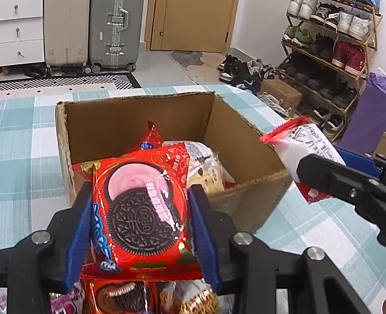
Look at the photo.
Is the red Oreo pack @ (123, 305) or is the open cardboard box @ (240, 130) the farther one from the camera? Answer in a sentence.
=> Comparing the open cardboard box @ (240, 130) and the red Oreo pack @ (123, 305), the more distant object is the open cardboard box.
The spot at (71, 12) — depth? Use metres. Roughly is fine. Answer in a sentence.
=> From the lens, the spot at (71, 12) is about 1.31 metres away.
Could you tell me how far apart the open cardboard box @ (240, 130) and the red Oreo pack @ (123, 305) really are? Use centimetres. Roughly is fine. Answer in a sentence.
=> Going straight from the open cardboard box @ (240, 130) to the red Oreo pack @ (123, 305) covers 22 centimetres.
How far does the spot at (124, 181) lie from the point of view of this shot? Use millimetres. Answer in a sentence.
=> The estimated depth of the spot at (124, 181) from the camera is 110 millimetres.
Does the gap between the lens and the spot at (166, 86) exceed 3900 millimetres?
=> no
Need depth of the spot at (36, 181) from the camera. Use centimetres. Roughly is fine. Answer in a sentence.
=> Along the camera's viewing axis, the spot at (36, 181) is 28 centimetres out.
